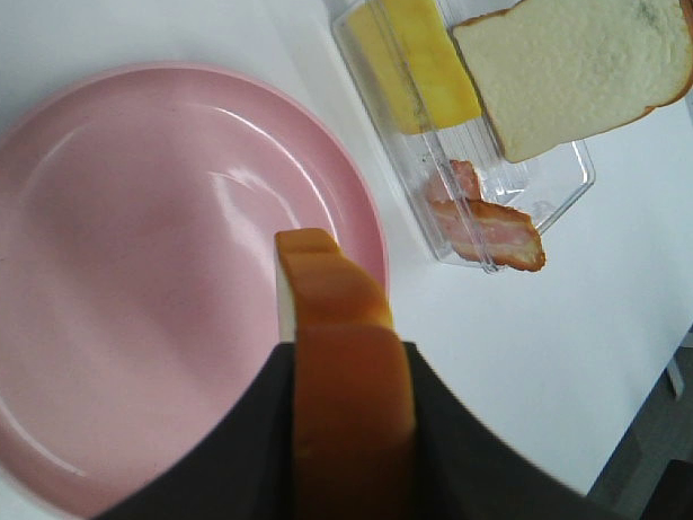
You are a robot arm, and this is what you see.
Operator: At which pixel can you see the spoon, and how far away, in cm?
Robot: not in view
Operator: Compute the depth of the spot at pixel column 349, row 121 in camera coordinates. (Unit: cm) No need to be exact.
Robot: 34
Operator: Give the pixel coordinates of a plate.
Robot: column 130, row 272
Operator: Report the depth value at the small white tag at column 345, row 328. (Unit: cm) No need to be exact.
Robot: not in this picture
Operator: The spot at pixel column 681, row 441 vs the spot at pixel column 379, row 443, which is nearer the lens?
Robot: spot at pixel column 379, row 443
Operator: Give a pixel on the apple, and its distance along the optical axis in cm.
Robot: not in the image
